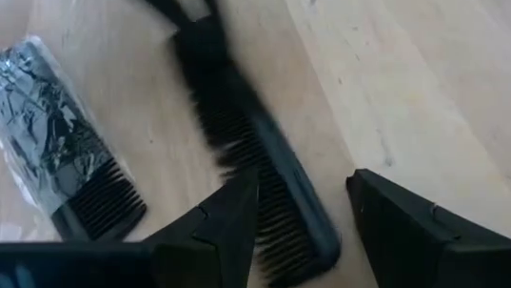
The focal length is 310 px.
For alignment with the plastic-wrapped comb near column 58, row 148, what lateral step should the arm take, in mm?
left by 88 mm
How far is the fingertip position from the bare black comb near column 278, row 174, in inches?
0.4 in
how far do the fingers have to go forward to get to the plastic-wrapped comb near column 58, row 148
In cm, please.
0.7 cm
